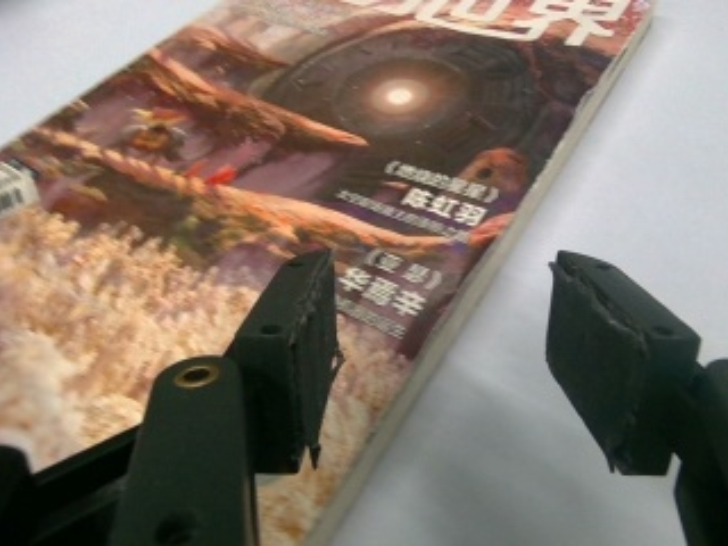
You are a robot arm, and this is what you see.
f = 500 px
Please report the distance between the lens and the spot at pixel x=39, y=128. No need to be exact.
0.20 metres or so.

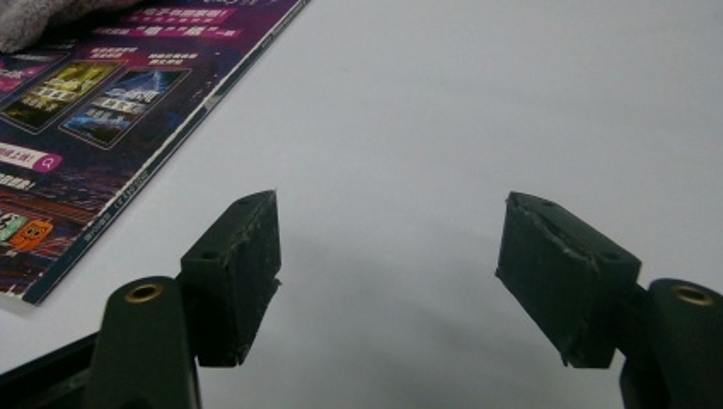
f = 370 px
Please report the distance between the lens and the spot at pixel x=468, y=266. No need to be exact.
0.13 metres or so.

